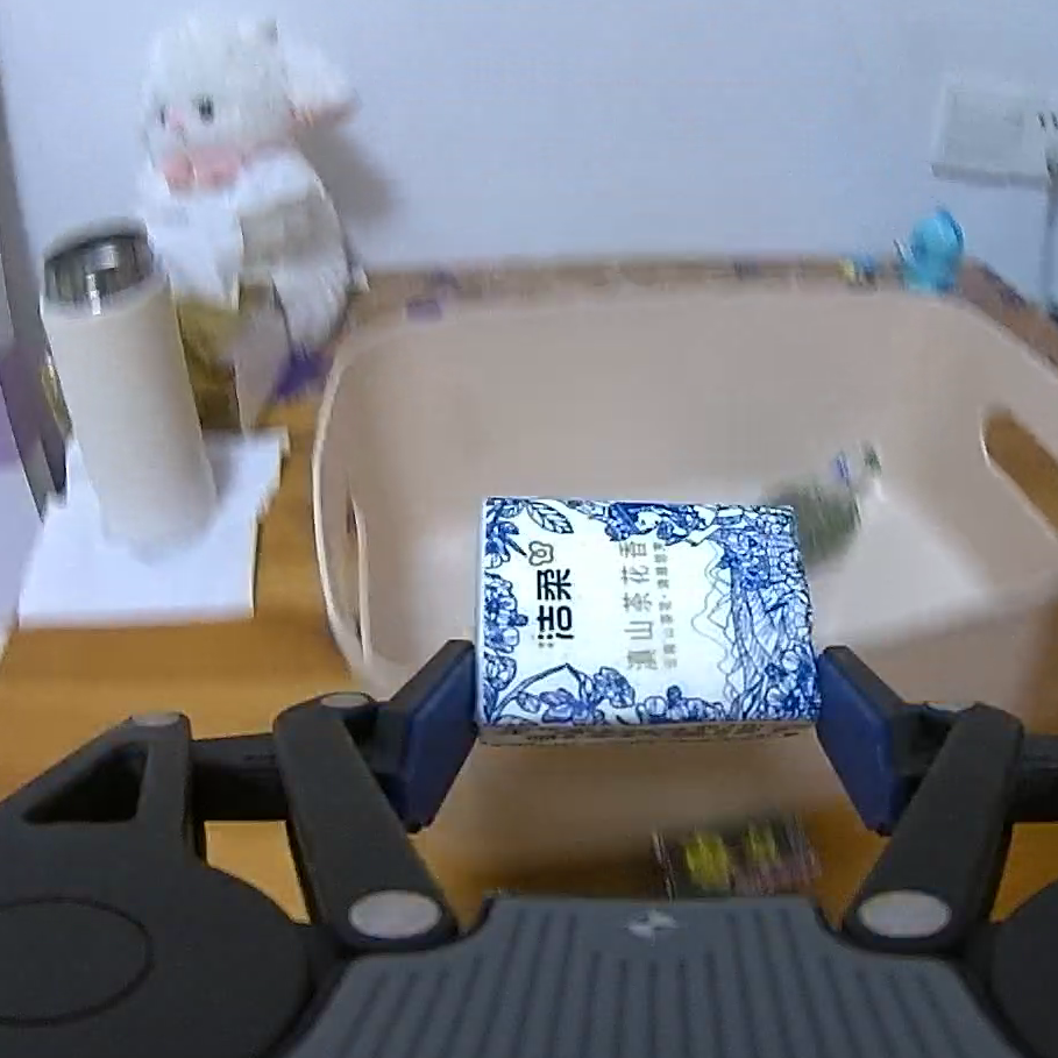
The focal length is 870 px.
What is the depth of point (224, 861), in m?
0.265
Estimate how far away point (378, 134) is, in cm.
61.5
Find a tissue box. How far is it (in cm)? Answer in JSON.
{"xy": [620, 617], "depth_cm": 15.0}
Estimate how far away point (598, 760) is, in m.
0.231
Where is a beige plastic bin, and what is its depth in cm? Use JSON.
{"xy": [588, 427], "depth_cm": 40.6}
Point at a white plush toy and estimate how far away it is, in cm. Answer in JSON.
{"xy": [232, 207], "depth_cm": 48.3}
